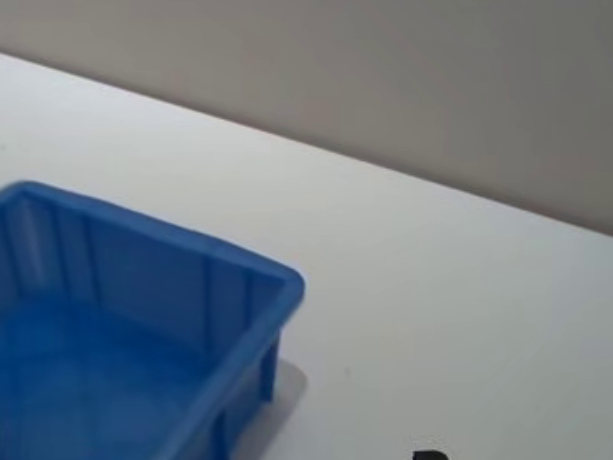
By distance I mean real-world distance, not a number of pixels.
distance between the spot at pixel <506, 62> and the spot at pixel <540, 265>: 5.5 in.
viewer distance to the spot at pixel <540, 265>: 18.6 in.
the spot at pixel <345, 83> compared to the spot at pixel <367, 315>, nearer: The spot at pixel <367, 315>.
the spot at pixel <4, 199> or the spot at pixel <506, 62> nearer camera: The spot at pixel <4, 199>.
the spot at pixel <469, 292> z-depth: 17.4 in.
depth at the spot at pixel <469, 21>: 19.4 in.
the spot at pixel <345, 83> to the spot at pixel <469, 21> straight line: 4.1 in.
